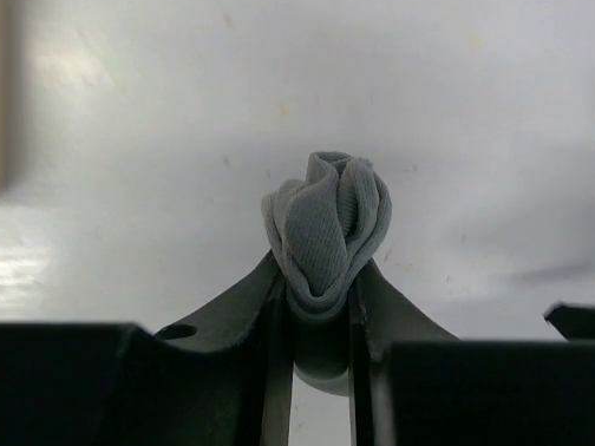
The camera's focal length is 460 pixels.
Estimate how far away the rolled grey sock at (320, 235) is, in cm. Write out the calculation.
True span ≈ 3.2 cm
Endpoints: (272, 252), (391, 213)
Span in the image = √((391 - 272)² + (252 - 213)²) = 125 px
Depth = focal length × true span / span in the image = 460 × 3.2 / 125 = 11.8 cm
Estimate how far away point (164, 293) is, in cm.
25.2
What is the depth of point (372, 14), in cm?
27.6
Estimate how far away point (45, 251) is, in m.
0.23
